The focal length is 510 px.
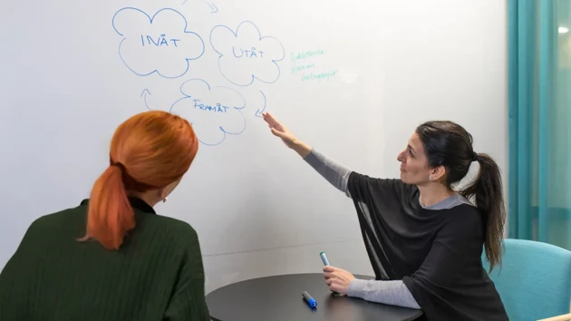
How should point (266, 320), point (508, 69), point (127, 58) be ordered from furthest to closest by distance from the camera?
point (508, 69) > point (127, 58) > point (266, 320)

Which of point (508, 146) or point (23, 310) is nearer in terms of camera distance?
point (23, 310)

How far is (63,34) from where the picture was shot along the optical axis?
1.49m

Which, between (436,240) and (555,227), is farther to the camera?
(555,227)

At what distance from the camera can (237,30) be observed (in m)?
1.74

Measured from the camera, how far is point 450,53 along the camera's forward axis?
2209 millimetres

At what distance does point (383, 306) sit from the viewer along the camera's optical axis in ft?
4.66

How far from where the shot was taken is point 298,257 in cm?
191

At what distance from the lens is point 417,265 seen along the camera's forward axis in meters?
1.58

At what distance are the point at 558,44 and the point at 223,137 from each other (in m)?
1.48

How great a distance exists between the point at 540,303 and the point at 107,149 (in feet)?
4.84

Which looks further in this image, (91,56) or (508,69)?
(508,69)

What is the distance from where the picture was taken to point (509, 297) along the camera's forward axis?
1.81 metres

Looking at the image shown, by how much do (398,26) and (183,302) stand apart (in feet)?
4.94

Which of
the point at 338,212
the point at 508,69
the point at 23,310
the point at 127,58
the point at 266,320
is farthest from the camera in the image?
the point at 508,69

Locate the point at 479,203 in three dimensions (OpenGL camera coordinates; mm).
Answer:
(596, -133, -1579)

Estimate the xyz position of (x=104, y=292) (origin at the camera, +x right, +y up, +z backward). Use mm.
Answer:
(-345, -252, -980)

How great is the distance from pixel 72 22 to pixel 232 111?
55 centimetres

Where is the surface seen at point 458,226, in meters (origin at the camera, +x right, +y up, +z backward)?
(0.50, -0.19, -1.48)

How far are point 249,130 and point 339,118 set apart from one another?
39 cm

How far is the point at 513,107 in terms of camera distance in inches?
92.3

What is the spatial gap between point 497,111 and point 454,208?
3.32 feet

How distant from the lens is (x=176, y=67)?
1.64 metres
